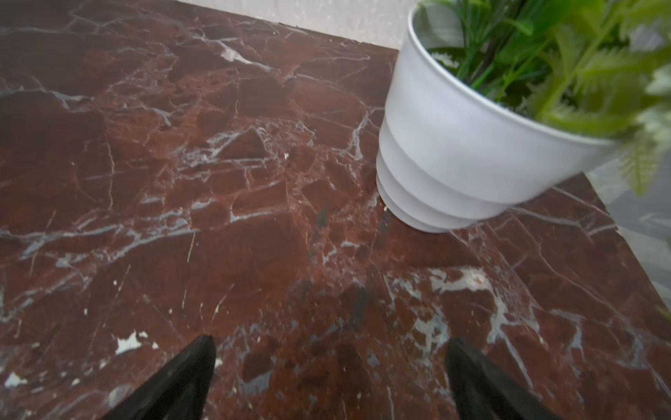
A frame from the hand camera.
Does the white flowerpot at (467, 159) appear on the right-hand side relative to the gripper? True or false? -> True.
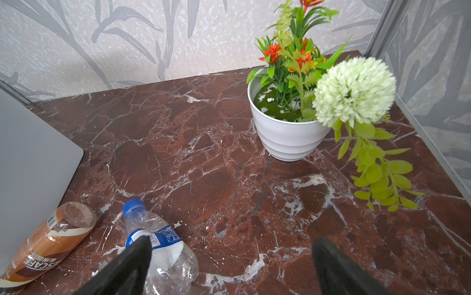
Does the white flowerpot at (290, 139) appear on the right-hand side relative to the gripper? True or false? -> True.
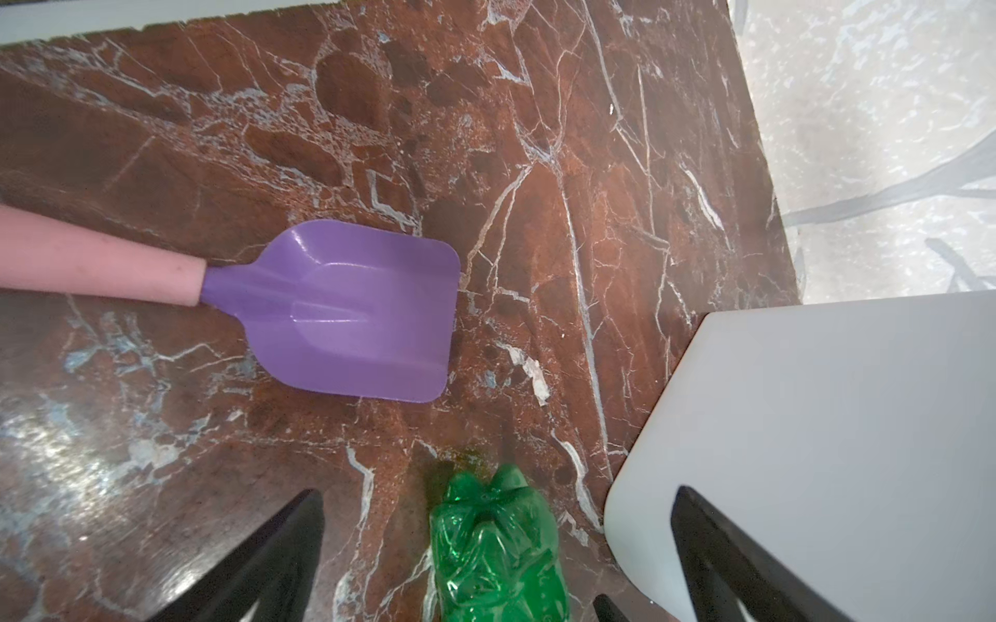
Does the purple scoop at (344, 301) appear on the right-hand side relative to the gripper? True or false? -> False.
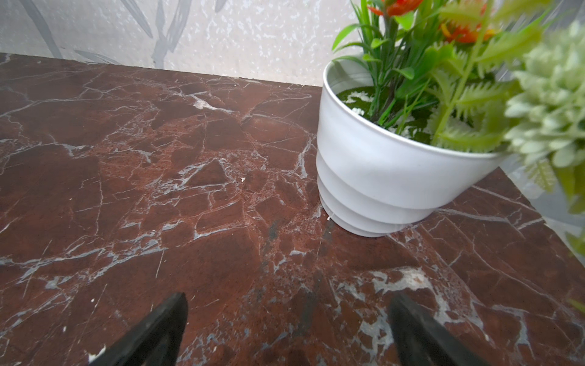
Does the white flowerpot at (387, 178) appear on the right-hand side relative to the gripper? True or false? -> True.
